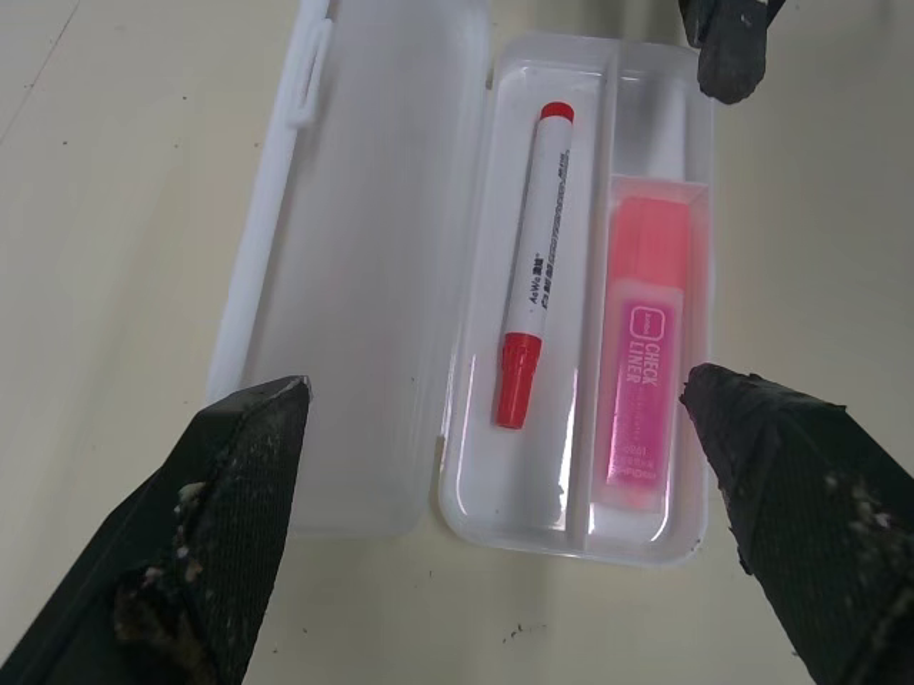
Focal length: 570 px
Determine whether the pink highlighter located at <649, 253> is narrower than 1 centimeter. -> no
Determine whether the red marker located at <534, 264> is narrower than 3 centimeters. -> yes
